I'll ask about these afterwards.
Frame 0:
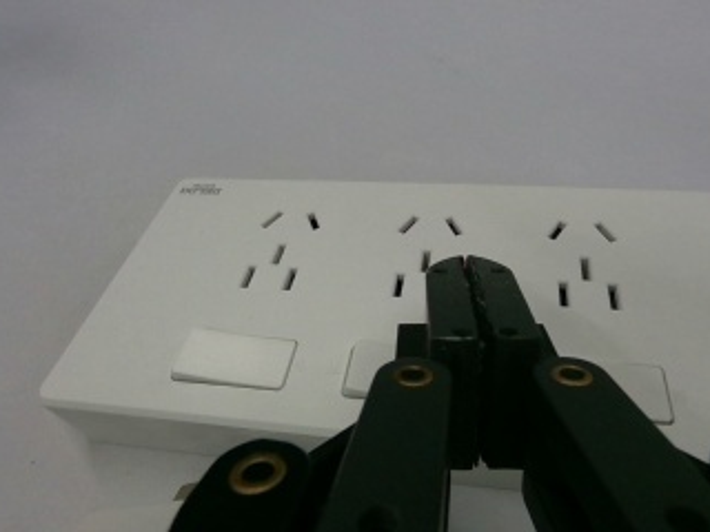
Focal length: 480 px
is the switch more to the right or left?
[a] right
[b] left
[b]

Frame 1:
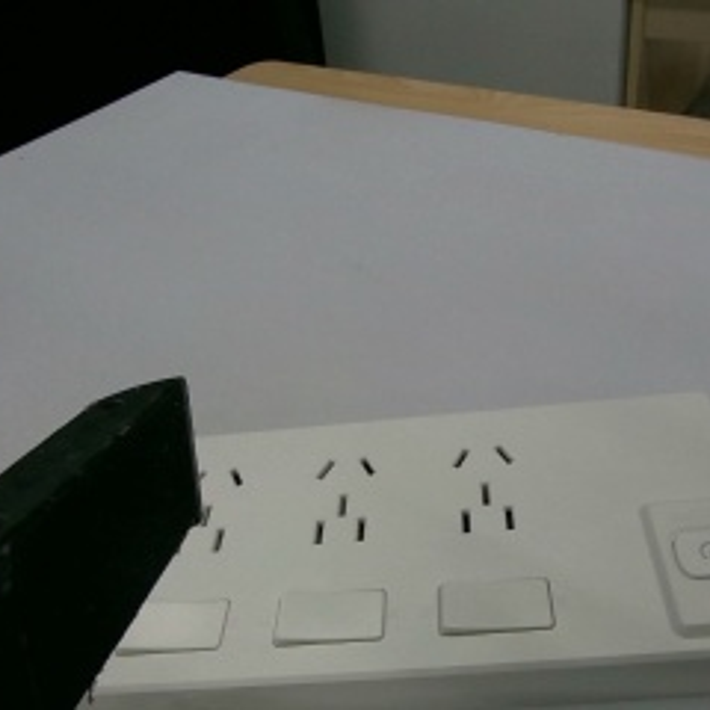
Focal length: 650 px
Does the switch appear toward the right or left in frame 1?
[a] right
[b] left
[a]

